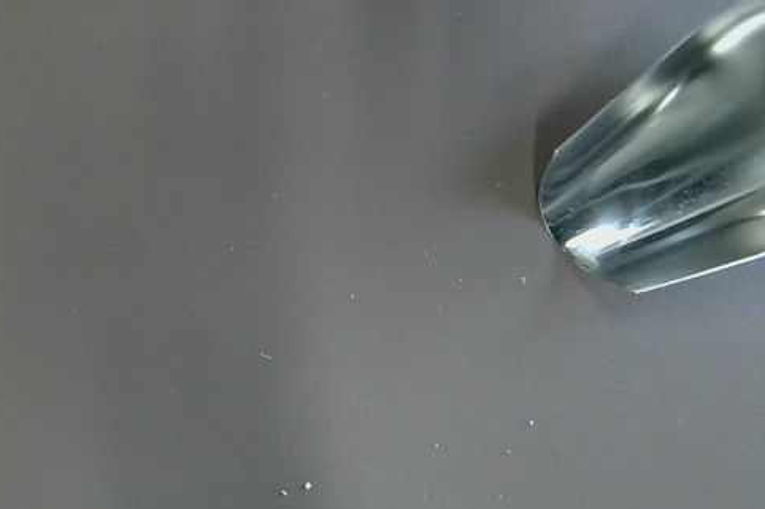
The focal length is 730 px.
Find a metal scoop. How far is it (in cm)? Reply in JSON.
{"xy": [688, 179], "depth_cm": 29.6}
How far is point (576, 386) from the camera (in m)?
0.324
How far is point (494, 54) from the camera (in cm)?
32.3
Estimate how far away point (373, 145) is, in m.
0.325
